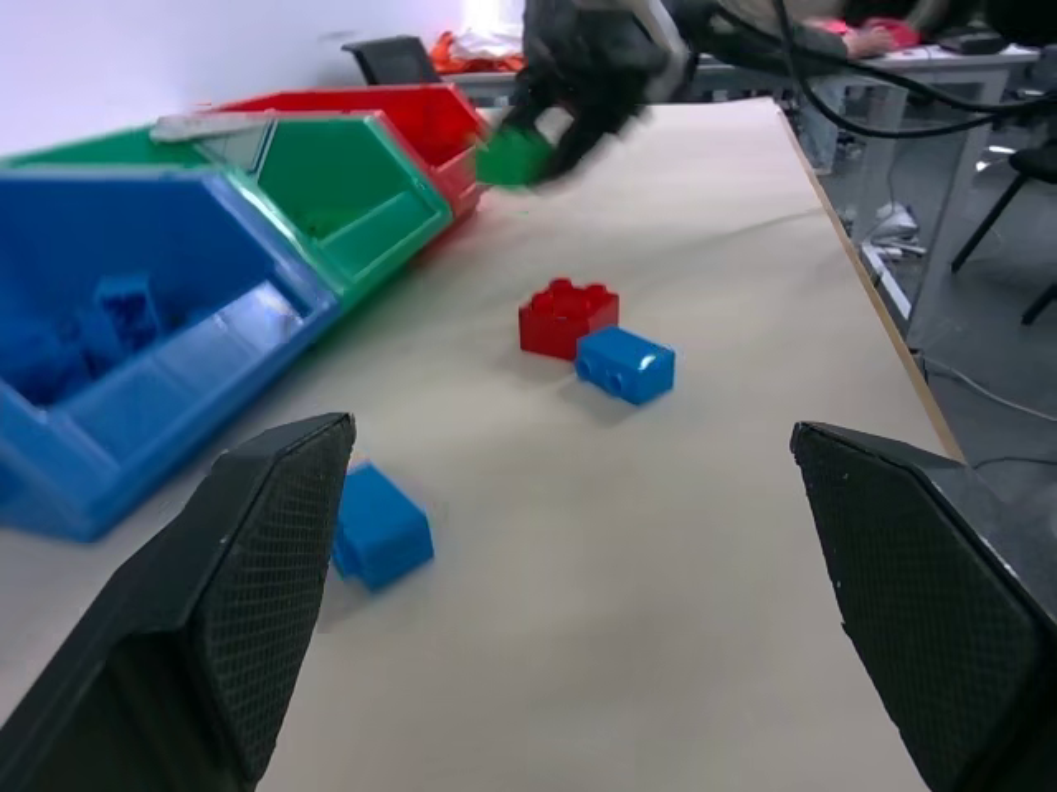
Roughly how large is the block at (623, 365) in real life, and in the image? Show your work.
Real size ≈ 3.8 cm
Edges: (579, 347), (672, 385)
Size in pixels = sqrt((672 - 579)^2 + (385 - 347)^2) = 100 px
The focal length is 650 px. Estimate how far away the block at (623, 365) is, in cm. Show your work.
Distance = focal length * real size / size in pixels = 650 * 3.8 / 100 = 24.7 cm
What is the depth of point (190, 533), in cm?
6.4
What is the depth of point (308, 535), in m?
0.081
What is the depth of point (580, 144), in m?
0.331
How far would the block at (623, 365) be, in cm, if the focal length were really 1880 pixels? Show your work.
Distance = focal length * real size / size in pixels = 1880 * 3.8 / 100 = 71.4 cm
